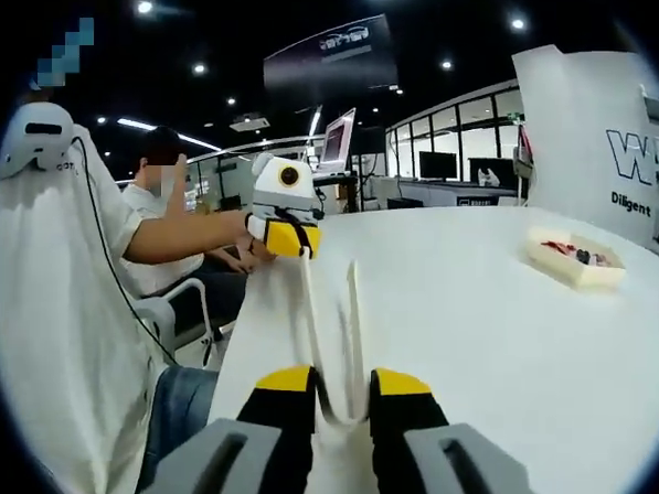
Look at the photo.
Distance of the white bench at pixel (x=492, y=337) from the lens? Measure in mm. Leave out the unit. 141
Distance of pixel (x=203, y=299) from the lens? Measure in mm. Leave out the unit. 703
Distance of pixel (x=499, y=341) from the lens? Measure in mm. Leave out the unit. 136
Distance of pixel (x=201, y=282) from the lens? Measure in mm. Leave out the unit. 709
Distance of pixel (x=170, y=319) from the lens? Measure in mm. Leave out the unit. 422
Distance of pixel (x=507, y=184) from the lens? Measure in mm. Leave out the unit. 2053
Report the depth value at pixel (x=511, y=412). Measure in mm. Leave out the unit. 76
